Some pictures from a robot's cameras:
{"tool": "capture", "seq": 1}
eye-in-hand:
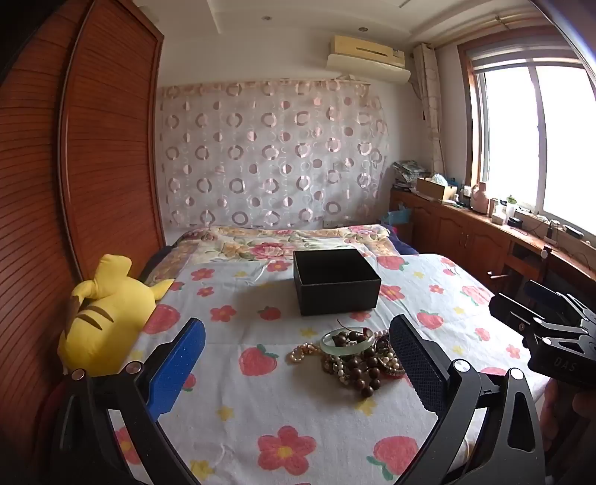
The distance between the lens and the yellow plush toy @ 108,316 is 0.44 m.
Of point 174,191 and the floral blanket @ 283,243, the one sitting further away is point 174,191.
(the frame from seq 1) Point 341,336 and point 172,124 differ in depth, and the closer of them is point 341,336.
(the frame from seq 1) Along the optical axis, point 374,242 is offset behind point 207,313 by 1.01 m.
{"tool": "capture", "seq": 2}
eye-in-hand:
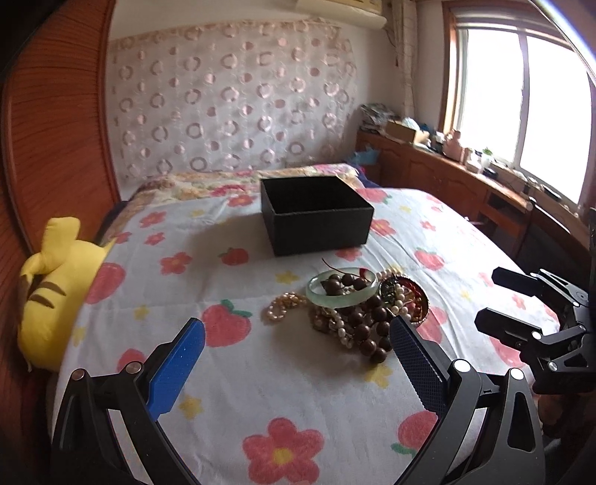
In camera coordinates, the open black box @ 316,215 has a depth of 0.25 m.
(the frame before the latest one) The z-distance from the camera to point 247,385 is 0.23 m.
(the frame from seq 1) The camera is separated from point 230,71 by 1.62 m.
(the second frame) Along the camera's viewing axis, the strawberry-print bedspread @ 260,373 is 0.16 m out.
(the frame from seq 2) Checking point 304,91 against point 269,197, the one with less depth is point 269,197.
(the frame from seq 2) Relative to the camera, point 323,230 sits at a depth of 0.27 m.
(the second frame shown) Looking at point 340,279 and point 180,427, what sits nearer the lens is point 180,427.
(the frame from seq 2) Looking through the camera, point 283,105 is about 1.76 m away.
